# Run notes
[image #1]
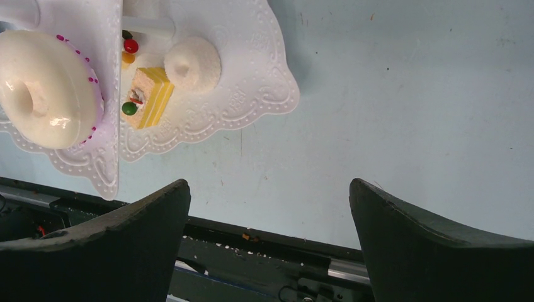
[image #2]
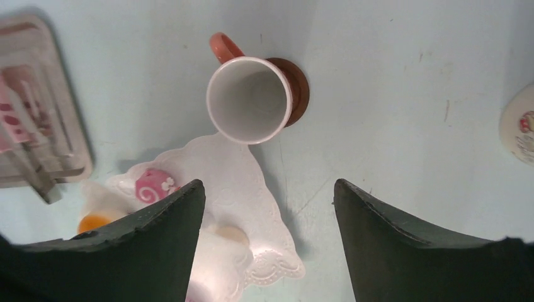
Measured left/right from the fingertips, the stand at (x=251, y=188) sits 2.5 cm to the left.
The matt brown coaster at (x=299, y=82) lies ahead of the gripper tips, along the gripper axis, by 20.1 cm.
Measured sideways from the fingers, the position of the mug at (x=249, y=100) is 2.5 cm to the left.
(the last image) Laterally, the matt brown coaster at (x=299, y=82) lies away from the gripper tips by 3.8 cm to the right.
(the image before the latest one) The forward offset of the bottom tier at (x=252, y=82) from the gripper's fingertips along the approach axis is 14.4 cm.
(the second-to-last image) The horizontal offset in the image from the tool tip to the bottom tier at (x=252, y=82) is 1.7 cm to the left.
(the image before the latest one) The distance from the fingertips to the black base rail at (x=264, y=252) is 21.7 cm.
